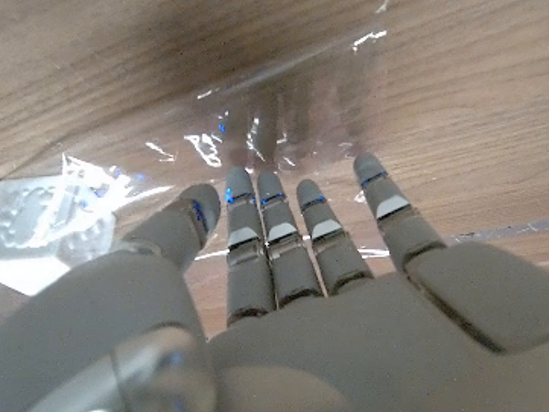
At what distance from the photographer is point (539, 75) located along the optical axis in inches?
6.36

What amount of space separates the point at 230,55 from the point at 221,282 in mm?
264

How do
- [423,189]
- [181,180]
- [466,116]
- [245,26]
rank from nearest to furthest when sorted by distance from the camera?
[245,26] < [466,116] < [181,180] < [423,189]

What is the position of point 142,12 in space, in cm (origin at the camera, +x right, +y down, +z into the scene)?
(-5.0, -6.6, 12.7)

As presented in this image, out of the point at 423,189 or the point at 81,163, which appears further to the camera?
the point at 423,189

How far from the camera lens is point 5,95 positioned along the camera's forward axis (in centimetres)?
15.4

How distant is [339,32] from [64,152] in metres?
0.15

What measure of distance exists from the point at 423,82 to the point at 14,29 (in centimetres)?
17.3

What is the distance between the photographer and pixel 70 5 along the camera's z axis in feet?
0.41

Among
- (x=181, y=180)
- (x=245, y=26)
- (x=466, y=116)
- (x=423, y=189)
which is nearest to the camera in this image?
(x=245, y=26)

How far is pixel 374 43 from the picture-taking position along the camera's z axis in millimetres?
144

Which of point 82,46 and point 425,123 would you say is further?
point 425,123

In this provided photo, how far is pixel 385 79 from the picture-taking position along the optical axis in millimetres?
159

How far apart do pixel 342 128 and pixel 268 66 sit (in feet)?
0.17

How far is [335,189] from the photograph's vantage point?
0.22m

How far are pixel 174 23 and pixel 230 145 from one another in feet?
0.20

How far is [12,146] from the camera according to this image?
0.595ft

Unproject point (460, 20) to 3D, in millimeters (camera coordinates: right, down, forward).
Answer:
(72, -66, 138)

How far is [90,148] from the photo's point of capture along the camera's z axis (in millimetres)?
182

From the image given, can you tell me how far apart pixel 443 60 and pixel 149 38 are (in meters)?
0.12

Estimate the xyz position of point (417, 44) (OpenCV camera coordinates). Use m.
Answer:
(0.059, -0.061, 0.146)

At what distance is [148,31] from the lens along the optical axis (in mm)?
133
